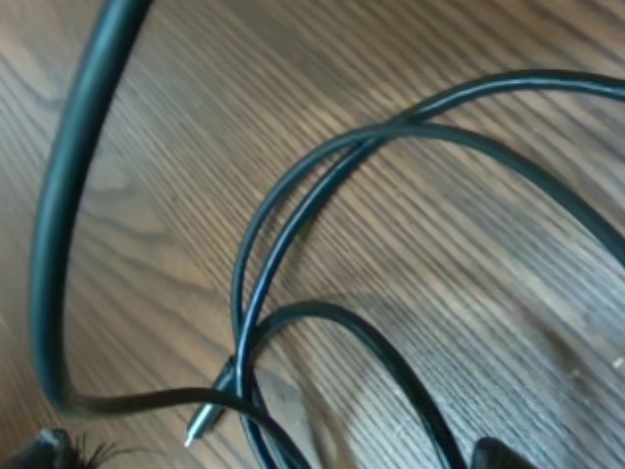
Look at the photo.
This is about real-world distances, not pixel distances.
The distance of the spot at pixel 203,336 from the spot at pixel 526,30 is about 6.0in.
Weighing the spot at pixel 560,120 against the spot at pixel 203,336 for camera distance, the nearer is the spot at pixel 560,120.
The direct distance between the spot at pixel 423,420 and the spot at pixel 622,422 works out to 2.0in.
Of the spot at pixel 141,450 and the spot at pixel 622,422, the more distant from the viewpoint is the spot at pixel 141,450.
